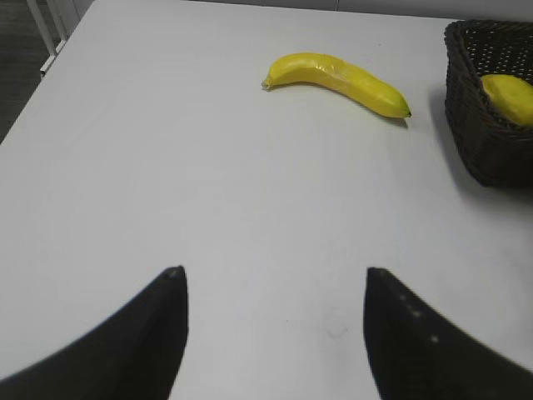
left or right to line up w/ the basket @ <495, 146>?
The basket @ <495, 146>? right.
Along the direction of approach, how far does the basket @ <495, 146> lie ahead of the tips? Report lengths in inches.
10.2 in in the pointing direction.
